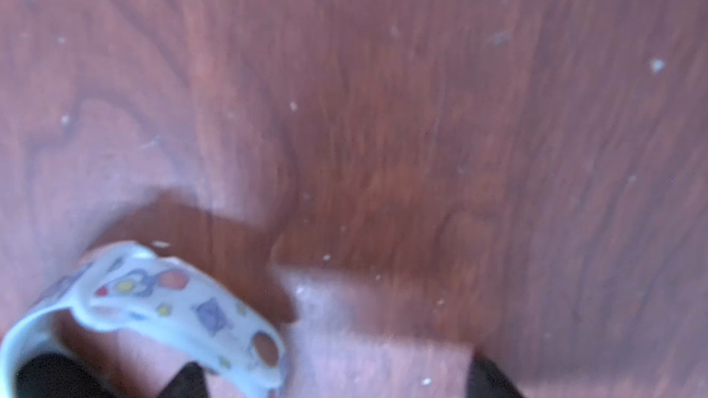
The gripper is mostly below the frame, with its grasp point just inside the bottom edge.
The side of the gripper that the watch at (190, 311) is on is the left.
